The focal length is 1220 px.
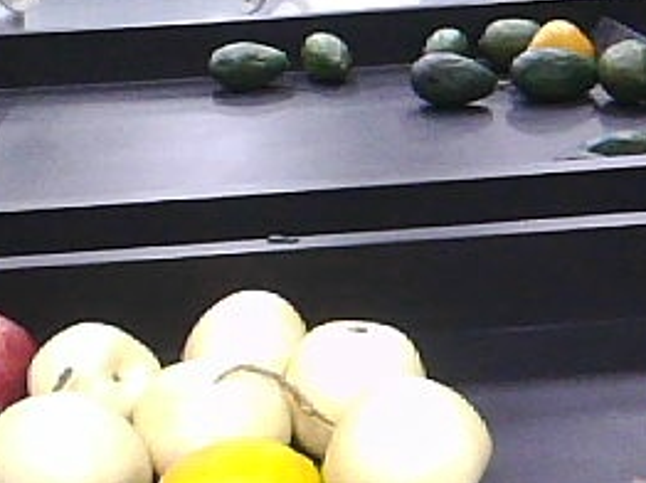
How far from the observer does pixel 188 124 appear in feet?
4.595

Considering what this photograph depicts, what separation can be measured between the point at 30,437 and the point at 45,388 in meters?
0.084

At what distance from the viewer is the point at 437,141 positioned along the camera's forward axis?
1283 millimetres

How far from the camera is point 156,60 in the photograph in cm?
161.8

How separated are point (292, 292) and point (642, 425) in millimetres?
251

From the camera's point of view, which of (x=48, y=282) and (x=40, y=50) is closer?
(x=48, y=282)

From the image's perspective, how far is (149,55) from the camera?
1.615 meters

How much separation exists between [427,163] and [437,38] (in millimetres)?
376

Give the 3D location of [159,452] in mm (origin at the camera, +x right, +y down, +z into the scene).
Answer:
(-86, 110, 627)

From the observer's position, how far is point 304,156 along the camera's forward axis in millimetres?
1259

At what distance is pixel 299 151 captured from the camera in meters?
1.270

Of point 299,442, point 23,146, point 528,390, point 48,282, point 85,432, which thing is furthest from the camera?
point 23,146

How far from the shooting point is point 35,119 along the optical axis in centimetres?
145.8

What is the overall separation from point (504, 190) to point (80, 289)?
325mm

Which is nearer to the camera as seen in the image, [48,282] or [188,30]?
[48,282]

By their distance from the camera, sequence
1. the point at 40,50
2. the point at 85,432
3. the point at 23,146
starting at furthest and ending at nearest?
the point at 40,50 > the point at 23,146 > the point at 85,432

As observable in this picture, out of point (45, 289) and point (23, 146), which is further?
point (23, 146)

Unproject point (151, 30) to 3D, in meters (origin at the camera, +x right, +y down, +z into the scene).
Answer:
(-0.223, -0.272, 1.612)

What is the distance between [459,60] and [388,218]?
51.8cm

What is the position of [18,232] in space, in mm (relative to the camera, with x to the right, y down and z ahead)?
(-228, -6, 916)

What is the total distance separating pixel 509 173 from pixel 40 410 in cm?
44.8

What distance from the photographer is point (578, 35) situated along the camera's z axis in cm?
145.6

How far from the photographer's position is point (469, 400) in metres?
0.749
